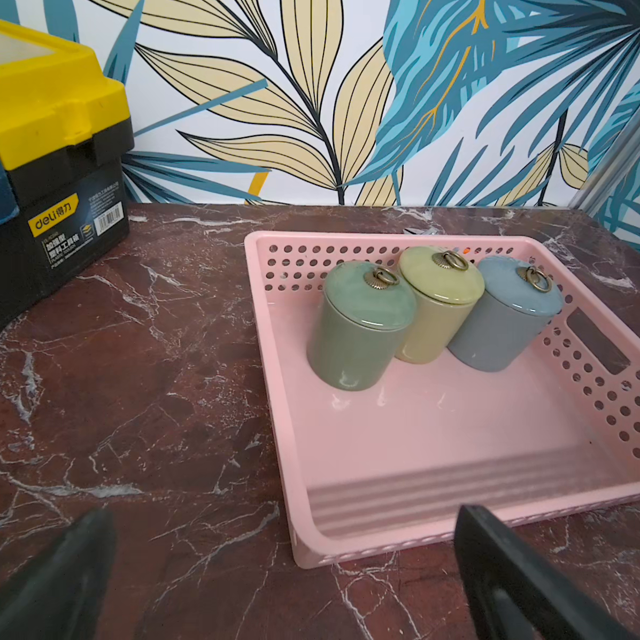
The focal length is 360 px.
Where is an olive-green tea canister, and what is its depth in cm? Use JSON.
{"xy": [368, 307], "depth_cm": 28.4}
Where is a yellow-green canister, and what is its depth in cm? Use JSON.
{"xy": [446, 280], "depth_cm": 31.7}
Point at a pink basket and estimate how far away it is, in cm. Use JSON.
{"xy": [585, 429], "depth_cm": 34.9}
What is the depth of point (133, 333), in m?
0.347
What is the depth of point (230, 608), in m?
0.220
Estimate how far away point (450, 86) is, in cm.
53.1
